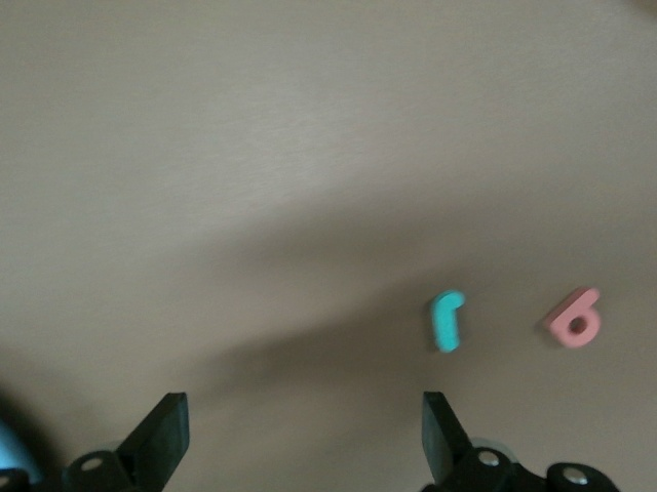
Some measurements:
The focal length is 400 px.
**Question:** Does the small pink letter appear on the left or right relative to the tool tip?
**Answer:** I'd say right.

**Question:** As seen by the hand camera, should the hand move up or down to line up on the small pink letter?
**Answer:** Shift up.

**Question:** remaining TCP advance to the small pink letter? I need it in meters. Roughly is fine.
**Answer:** Something like 0.07 m.

